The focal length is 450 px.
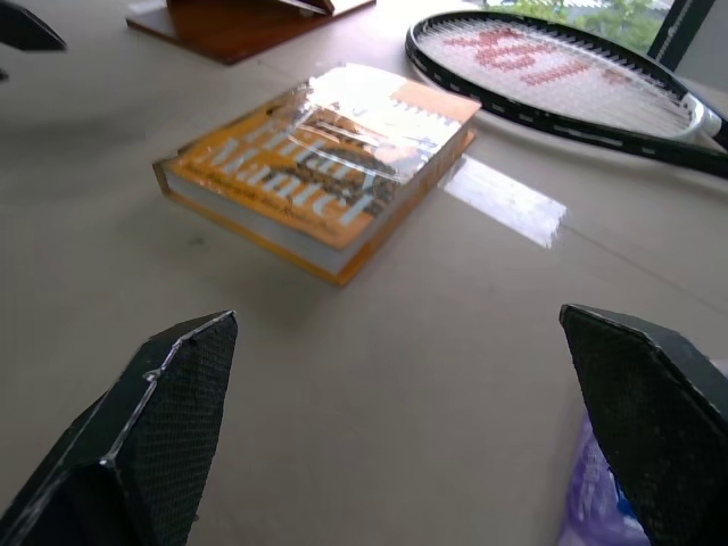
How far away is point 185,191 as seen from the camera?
0.295 m

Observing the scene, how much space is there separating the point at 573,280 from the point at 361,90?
0.230m

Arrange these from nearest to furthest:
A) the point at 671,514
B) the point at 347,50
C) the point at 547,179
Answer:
the point at 671,514 → the point at 547,179 → the point at 347,50

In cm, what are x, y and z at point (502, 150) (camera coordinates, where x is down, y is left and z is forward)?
(-10.2, -11.8, 37.3)

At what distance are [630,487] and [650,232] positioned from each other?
28.9cm

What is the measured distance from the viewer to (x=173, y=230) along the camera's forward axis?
29.1 centimetres

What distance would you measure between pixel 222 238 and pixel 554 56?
41.7 cm

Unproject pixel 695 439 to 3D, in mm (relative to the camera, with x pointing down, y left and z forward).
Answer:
(23, -46, 61)

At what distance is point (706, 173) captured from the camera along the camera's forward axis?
361 mm

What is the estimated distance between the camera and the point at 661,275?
0.924 ft

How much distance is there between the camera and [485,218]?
31.3cm

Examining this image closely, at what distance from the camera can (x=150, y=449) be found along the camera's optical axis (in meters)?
0.063

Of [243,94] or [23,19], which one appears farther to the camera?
[243,94]

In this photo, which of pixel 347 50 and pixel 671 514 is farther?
pixel 347 50

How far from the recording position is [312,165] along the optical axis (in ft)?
0.984

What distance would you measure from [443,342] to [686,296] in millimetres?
158

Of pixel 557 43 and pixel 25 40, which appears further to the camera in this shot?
pixel 557 43

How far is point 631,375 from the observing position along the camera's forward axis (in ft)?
0.246

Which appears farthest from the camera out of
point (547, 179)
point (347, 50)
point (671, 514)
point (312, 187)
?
point (347, 50)

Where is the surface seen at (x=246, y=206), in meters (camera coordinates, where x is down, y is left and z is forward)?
(-0.041, 0.069, 0.272)

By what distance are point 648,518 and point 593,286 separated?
0.227m

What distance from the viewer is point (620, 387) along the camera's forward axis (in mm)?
78

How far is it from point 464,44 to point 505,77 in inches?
3.41
